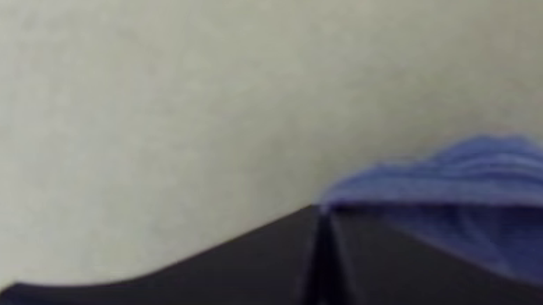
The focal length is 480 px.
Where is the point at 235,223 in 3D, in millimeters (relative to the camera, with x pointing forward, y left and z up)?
(158, 12, -24)

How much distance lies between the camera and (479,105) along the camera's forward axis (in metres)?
0.165

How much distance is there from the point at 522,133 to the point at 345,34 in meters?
0.077

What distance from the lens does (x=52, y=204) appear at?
6.31 inches

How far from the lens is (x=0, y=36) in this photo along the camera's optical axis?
17.4 cm

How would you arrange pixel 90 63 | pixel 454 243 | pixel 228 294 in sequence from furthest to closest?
pixel 90 63 → pixel 454 243 → pixel 228 294

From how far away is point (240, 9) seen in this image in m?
0.174

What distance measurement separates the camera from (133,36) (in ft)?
0.567

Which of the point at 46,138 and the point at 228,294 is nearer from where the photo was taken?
the point at 228,294

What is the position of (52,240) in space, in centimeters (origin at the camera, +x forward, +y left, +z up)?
(15.8, 7.8, -3.3)

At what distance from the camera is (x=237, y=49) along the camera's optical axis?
17.1cm

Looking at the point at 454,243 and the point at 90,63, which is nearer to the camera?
the point at 454,243

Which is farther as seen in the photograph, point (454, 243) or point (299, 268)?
point (454, 243)

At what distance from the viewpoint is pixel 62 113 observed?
0.167 metres

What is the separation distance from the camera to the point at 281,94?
0.549 ft

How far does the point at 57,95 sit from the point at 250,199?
0.082 m

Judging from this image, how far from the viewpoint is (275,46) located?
171 mm

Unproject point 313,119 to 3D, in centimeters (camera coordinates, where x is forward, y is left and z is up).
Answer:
(16.5, -1.4, 1.1)

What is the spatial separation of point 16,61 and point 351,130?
0.437 ft

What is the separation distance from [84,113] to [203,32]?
0.053m

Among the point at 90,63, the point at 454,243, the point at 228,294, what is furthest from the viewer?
the point at 90,63

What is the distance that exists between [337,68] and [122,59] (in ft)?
0.261
